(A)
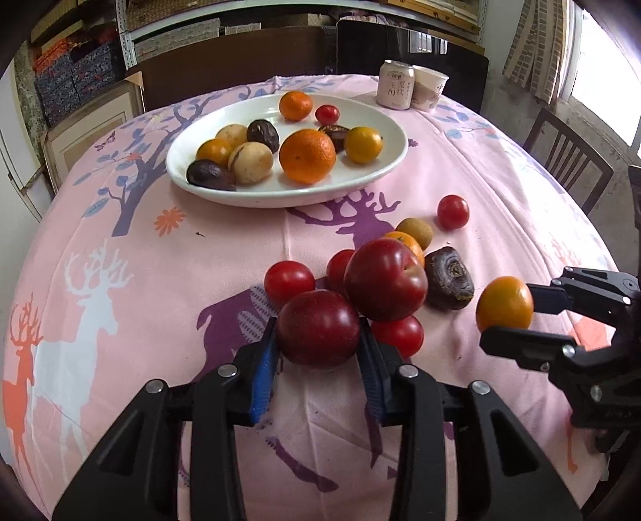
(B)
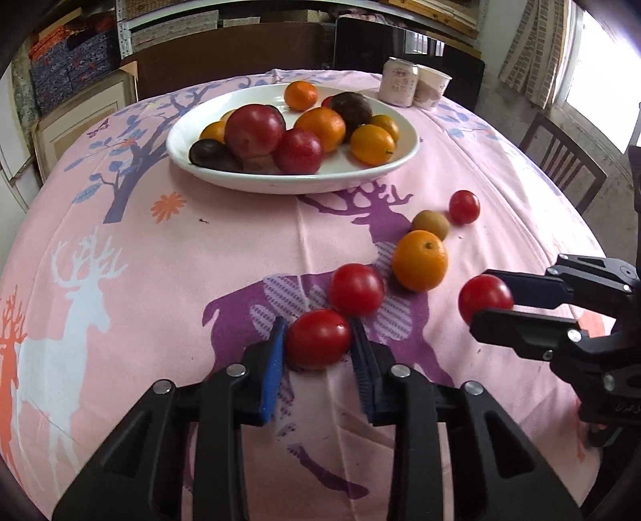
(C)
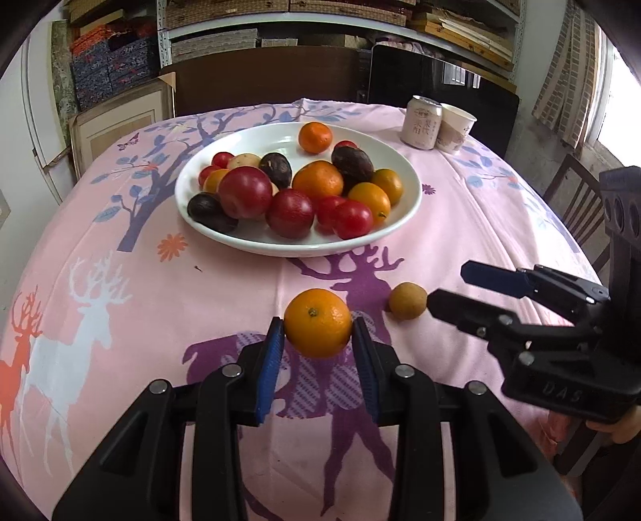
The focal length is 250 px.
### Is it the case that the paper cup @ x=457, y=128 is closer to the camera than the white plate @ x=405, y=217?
nope

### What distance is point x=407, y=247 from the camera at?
approx. 21.7 centimetres

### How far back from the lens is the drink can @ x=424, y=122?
approx. 33.3 centimetres

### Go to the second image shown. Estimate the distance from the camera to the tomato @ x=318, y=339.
approx. 10.5 centimetres

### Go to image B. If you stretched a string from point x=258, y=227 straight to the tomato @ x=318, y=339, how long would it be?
approx. 9.3 centimetres

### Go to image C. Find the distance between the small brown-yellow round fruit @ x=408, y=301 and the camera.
approx. 15.8 centimetres

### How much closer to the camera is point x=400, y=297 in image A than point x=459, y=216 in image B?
7.7 centimetres

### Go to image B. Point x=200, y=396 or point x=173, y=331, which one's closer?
point x=200, y=396

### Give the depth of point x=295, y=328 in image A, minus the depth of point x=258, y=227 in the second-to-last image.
-7.0 centimetres

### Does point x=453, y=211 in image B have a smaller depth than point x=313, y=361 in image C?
nope

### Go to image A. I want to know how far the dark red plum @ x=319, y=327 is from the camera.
approx. 9.5 centimetres

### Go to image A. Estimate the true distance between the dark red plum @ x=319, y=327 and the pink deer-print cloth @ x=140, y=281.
approx. 15.2 centimetres

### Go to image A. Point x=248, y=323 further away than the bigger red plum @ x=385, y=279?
yep

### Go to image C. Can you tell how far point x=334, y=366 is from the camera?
approx. 14.8 centimetres

